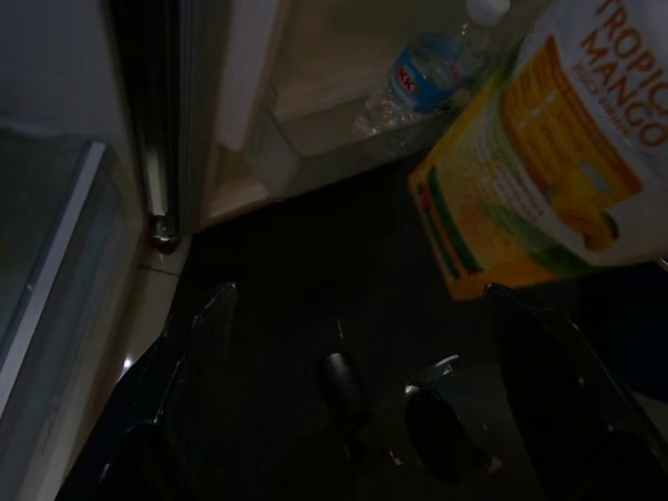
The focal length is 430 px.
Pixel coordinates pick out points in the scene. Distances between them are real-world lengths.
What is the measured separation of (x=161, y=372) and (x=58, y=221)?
39.5 centimetres

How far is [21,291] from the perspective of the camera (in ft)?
1.223

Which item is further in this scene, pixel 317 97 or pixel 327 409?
pixel 327 409

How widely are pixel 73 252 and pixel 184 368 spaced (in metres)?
0.399

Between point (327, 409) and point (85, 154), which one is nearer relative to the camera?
point (85, 154)

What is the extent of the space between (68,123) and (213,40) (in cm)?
19.2

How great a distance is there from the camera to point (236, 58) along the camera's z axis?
329 millimetres

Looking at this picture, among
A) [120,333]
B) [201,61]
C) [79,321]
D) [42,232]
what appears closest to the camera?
[201,61]

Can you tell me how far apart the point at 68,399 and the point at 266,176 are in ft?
1.161

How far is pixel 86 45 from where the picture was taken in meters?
0.320

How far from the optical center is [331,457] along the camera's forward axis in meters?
0.679

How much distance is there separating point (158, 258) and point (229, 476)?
34.6 cm

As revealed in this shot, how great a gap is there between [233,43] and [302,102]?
12.9 centimetres

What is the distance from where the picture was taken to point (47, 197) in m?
0.411

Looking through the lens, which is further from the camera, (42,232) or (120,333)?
(120,333)

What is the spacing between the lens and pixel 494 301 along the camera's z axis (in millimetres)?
105

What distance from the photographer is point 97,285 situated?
1.743ft

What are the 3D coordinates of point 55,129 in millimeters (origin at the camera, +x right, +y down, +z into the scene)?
(-273, -116, 410)

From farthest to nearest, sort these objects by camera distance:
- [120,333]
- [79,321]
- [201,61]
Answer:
[120,333]
[79,321]
[201,61]

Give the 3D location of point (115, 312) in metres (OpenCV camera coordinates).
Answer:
(-0.297, 0.083, 0.566)

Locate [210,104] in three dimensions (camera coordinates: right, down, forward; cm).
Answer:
(-11.3, -12.8, 37.7)

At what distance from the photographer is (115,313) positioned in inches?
22.32

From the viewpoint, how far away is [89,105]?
379mm
